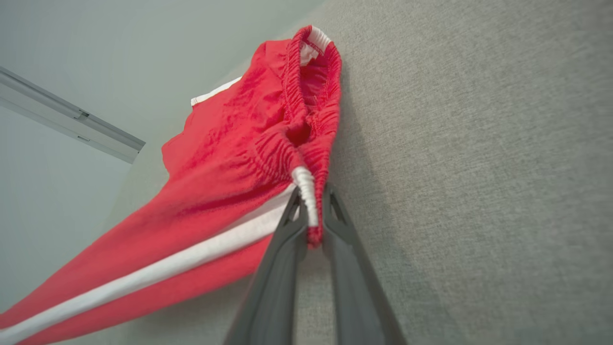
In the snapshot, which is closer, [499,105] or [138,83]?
[499,105]

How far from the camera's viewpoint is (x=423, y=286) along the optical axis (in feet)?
0.388

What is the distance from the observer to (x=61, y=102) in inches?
32.79

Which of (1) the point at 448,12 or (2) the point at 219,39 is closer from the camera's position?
(1) the point at 448,12

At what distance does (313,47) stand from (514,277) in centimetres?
19.7

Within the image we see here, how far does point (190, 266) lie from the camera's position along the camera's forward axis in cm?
13.5

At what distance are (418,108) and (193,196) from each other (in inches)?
6.21

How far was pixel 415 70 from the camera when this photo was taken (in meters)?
0.167

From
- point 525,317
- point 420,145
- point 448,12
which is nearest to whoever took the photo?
point 525,317

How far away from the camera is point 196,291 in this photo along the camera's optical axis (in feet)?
0.448

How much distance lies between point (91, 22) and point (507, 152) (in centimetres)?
93.8

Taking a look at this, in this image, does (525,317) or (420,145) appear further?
(420,145)

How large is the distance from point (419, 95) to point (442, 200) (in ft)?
0.241

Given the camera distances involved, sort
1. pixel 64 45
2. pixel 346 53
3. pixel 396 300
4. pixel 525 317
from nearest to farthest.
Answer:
pixel 525 317 < pixel 396 300 < pixel 346 53 < pixel 64 45

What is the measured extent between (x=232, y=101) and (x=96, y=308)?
0.676 feet

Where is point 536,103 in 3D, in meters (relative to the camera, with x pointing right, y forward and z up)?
(0.120, 0.117, 0.035)

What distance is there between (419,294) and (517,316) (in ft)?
0.131

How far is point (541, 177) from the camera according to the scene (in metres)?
0.106

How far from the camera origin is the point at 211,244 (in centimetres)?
13.4

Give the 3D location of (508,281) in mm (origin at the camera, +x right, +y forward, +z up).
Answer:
(90, 100, -49)

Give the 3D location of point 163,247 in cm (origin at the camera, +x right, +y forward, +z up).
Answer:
(-9.0, 14.7, -4.8)

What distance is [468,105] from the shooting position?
0.136 m

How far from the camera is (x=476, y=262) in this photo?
0.358 ft
